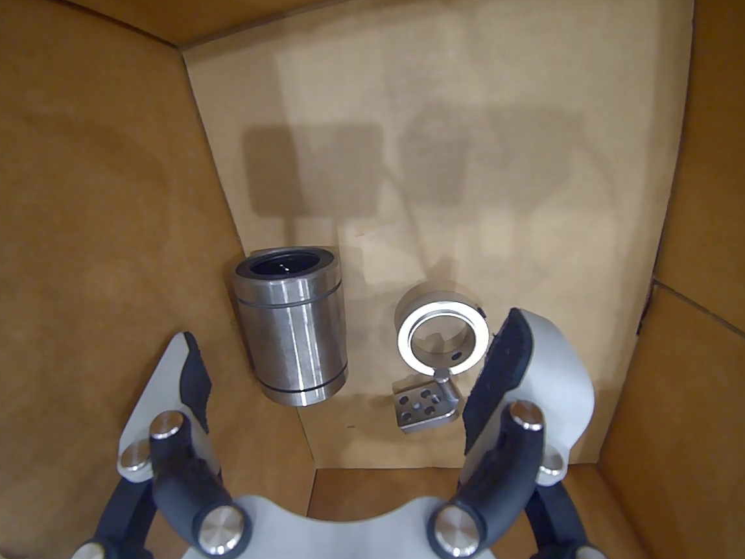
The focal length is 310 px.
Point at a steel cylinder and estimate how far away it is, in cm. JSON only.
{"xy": [290, 325], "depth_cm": 13.4}
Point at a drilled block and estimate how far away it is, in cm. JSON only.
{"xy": [419, 408], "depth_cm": 19.2}
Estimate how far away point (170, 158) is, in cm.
12.5
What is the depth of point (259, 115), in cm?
14.2
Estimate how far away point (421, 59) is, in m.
0.12
